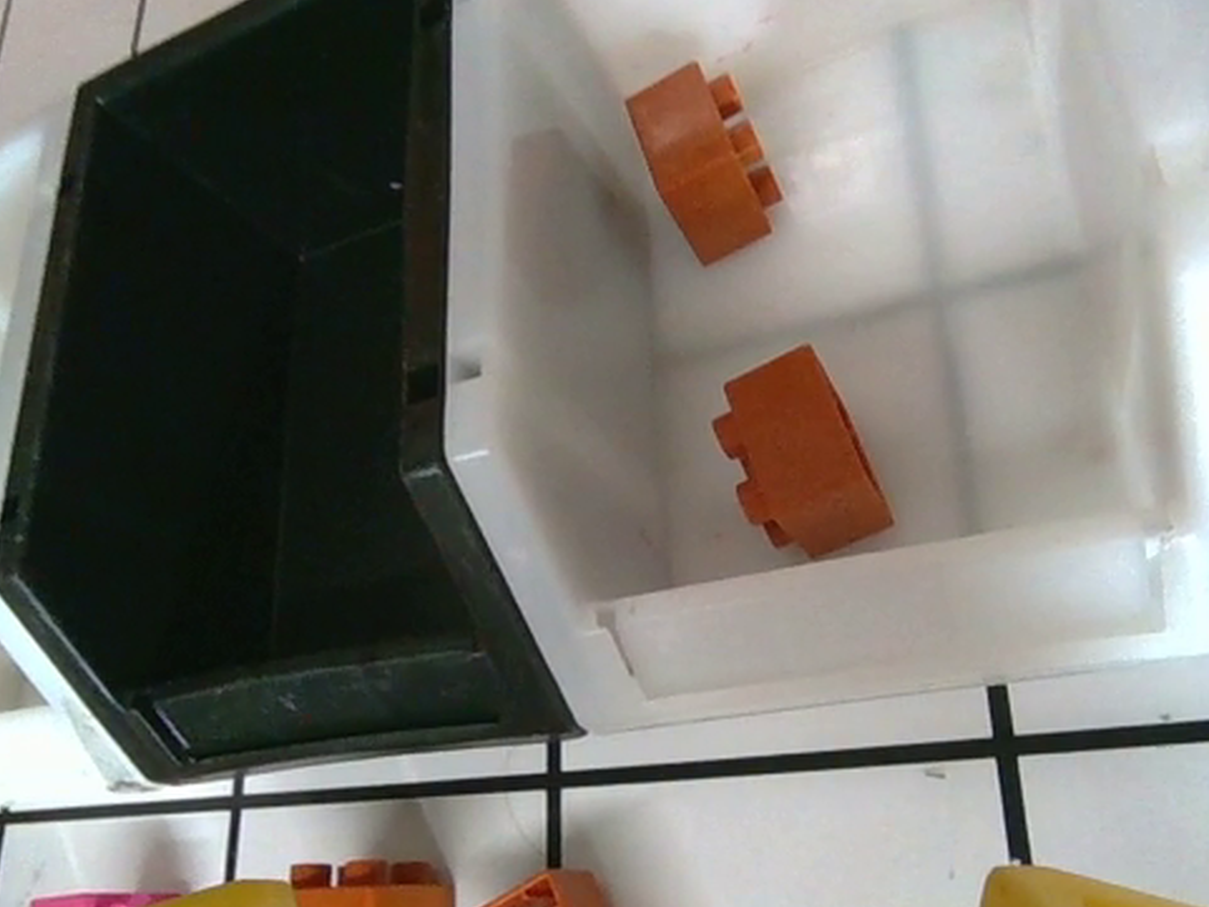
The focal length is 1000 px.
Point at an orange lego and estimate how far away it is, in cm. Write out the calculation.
Position in the image: (710, 174)
Endpoints: (671, 77), (741, 244)
Apparent size = √((741 - 671)² + (244 - 77)²) = 181 px
Real size ≈ 4.1 cm
Depth = focal length · real size / apparent size = 1000 · 4.1 / 181 = 22.7 cm
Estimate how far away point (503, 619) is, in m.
0.19
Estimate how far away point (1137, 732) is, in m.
0.18
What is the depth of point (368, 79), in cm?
25.2
